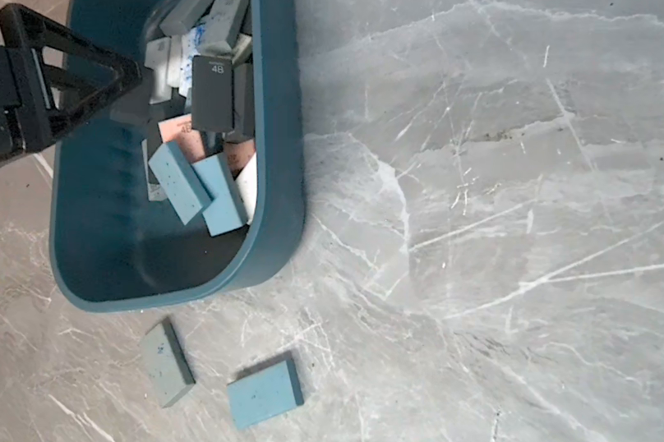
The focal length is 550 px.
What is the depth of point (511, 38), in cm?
30.8
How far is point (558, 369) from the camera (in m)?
0.262
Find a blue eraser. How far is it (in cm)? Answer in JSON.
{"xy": [265, 395], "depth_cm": 32.0}
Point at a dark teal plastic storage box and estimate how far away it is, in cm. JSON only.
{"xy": [128, 261], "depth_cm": 38.7}
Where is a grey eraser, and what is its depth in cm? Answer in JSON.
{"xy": [167, 367], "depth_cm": 35.8}
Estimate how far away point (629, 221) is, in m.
0.262
